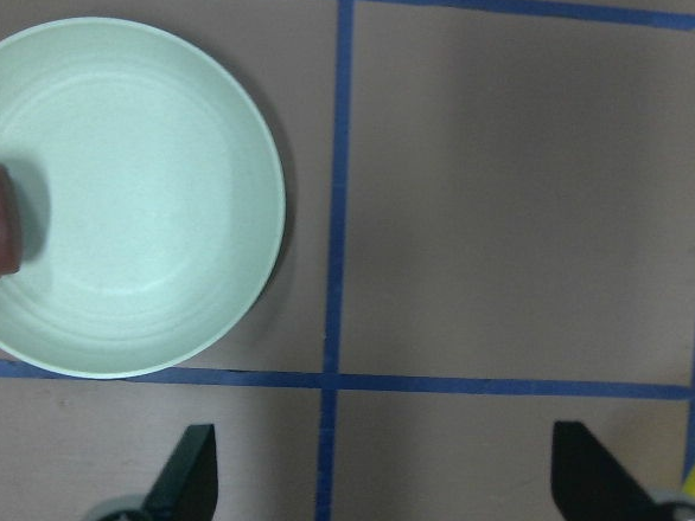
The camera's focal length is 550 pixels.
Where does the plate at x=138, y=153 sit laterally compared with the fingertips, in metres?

0.131 m to the left

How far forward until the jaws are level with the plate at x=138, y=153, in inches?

Around 6.9 in

